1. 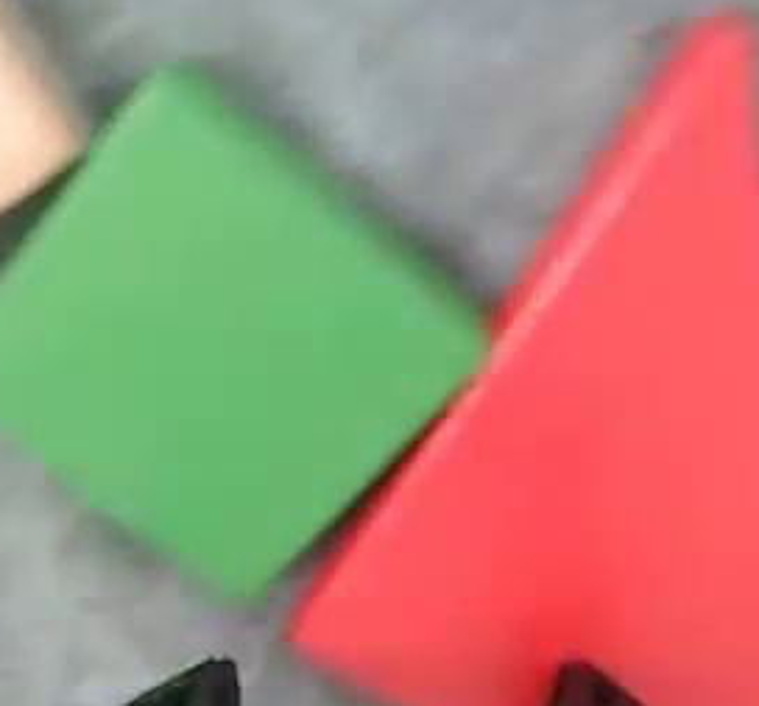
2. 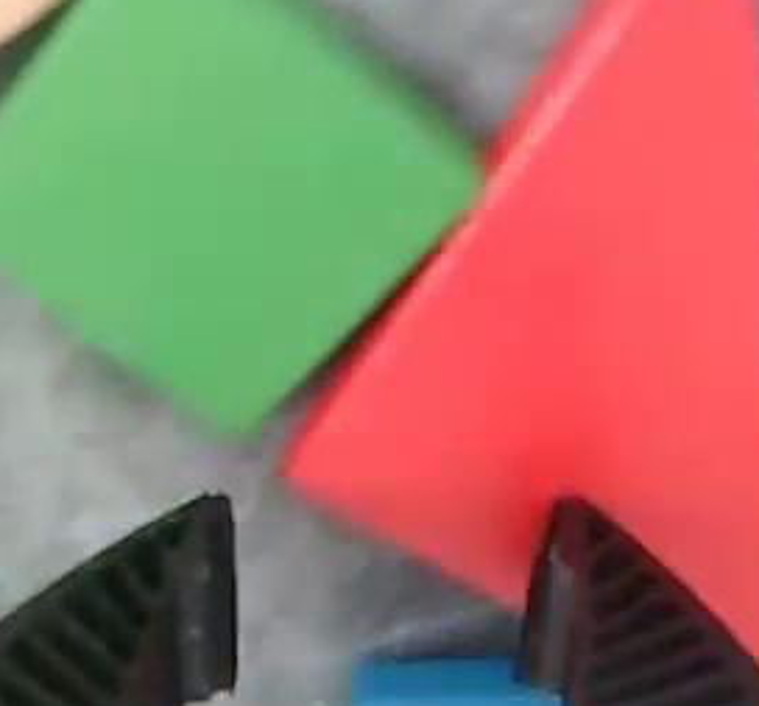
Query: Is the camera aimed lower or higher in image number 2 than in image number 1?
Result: lower
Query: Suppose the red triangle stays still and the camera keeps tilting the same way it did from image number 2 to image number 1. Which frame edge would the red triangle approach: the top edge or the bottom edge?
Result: the bottom edge
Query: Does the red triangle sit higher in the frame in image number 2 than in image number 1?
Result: yes
